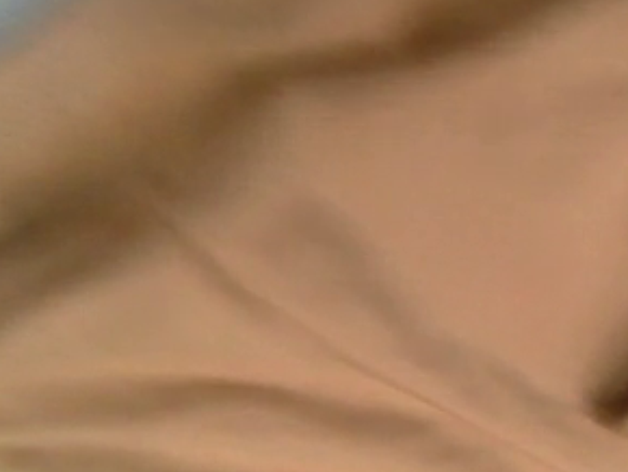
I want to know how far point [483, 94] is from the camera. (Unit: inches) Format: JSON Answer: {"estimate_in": 6.1}
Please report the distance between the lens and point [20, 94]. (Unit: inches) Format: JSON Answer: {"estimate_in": 5.9}
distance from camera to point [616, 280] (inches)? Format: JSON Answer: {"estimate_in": 6.8}
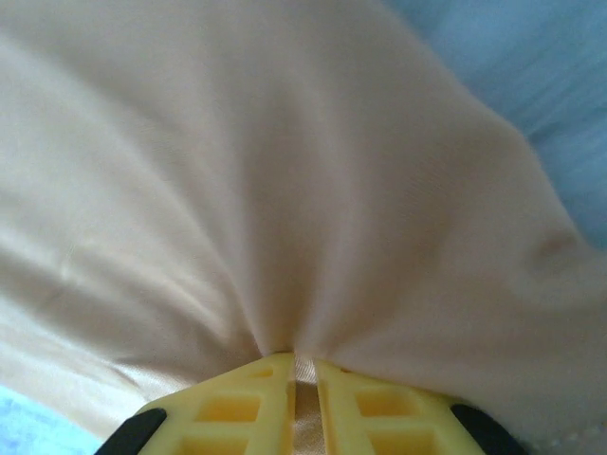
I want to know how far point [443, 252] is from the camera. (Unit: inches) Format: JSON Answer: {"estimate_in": 2.5}
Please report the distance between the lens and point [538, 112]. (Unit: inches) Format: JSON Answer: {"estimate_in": 1.9}
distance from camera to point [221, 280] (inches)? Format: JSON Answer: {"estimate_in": 3.7}
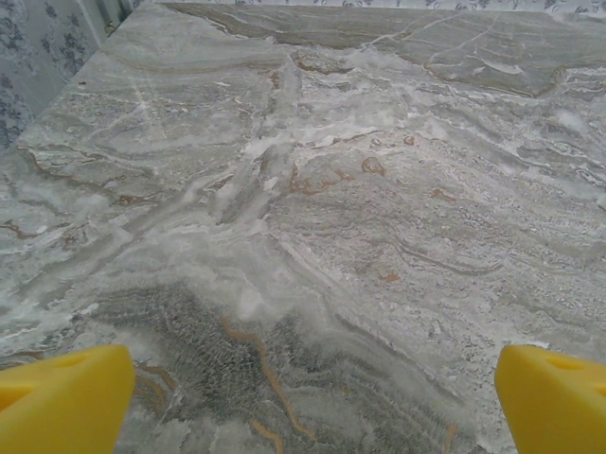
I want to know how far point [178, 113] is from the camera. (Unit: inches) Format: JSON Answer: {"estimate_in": 10.1}
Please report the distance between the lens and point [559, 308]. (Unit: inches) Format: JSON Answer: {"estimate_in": 6.4}
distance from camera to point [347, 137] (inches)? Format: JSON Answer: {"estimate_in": 9.3}
